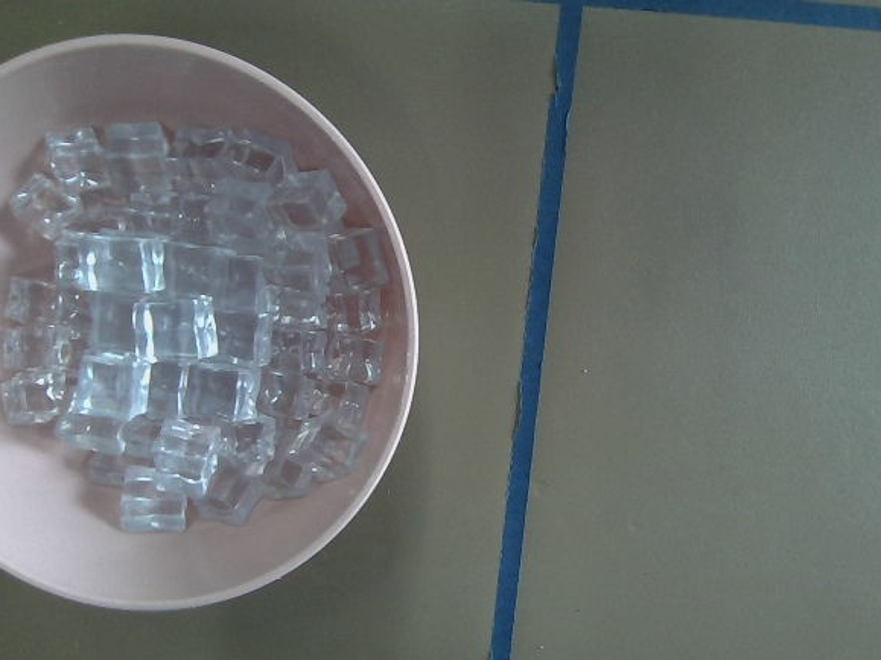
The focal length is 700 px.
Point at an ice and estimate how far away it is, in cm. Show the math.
Pixel: (32, 396)
Edges: (2, 400), (64, 393)
Apparent span = √((64 - 2)² + (400 - 393)²) = 62 px
Real span ≈ 2.6 cm
Distance = focal length · real span / apparent span = 700 · 2.6 / 62 = 29.4 cm
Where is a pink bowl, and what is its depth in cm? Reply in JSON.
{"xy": [52, 533], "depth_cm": 28.1}
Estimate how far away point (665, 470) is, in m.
0.337
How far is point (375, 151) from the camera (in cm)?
32.9
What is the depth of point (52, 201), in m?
0.288
